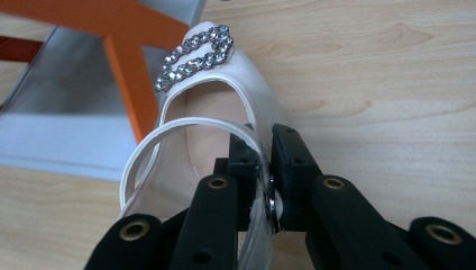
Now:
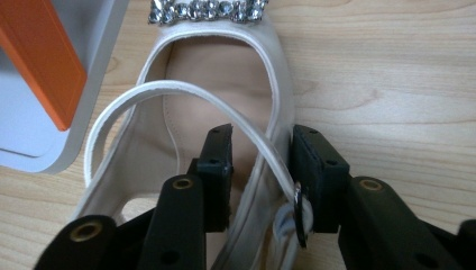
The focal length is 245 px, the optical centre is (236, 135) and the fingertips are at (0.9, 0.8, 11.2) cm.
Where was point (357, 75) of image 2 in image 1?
[352, 93]
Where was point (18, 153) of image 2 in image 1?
[109, 169]
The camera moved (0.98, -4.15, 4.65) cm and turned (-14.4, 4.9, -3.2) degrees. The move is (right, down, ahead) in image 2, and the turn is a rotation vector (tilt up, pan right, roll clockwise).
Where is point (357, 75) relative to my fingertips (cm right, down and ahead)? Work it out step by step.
Match in image 1: (352, 93)
Lens distortion: small
Without the rotation = (352, 93) rotated by (14.4, -4.9, 3.2) degrees = (339, 35)
Disparity in y = 35 - 75 = -40 px
Pixels from centre = 35 - 135 = -100 px
Depth = (focal length * move down - pixels from centre * move ahead) / disparity = (245 * (-4.15) - (-100) * 4.65) / (-40) = (-1016.75 - (-465)) / (-40) = -551.75 / (-40) = 13.8 cm
Right of the camera = (x - centre x) * depth / focal length = (357 - 236) * 13.8 / 245 = 6.8 cm
Down from the camera = (y - centre y) * depth / focal length = (75 - 135) * 13.8 / 245 = -3.4 cm
From the fingertips = (right, down, depth) - fingertips = (6.8, -3.4, 13.8) - (0.9, 0.8, 11.2) = (5.9, -4.2, 2.6) cm
Between the fingers? no
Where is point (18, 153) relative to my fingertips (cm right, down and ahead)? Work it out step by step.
Match in image 1: (109, 169)
Lens distortion: small
Without the rotation = (109, 169) rotated by (14.4, -4.9, 3.2) degrees = (81, 99)
Disparity in x = 81 - 18 = 63 px
Pixels from centre = 81 - 236 = -155 px
Depth = (focal length * move right - pixels from centre * move ahead) / disparity = (245 * 0.98 - (-155) * 4.65) / 63 = (240.1 - (-720.75)) / 63 = 960.85 / 63 = 15.3 cm
Right of the camera: about -13.8 cm
Down from the camera: about 1.1 cm
From the fingertips = (right, down, depth) - fingertips = (-13.8, 1.1, 15.3) - (0.9, 0.8, 11.2) = (-14.7, 0.3, 4.1) cm
Between the fingers? no
